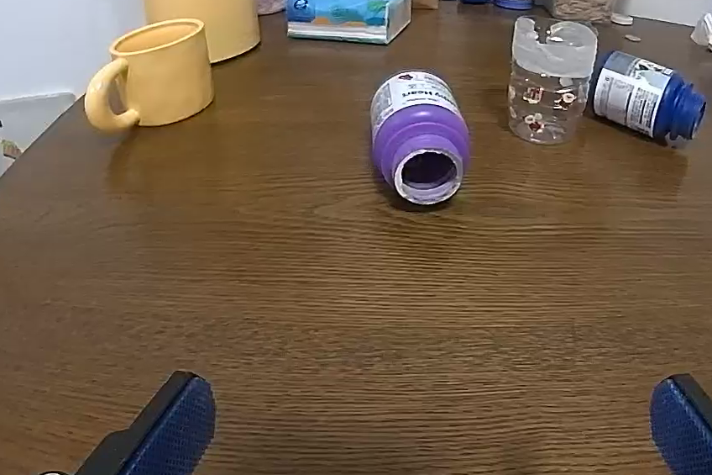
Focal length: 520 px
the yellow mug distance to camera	395 millimetres
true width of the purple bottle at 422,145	60 millimetres
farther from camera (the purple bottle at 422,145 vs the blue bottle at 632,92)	the blue bottle
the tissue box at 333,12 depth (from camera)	568 millimetres
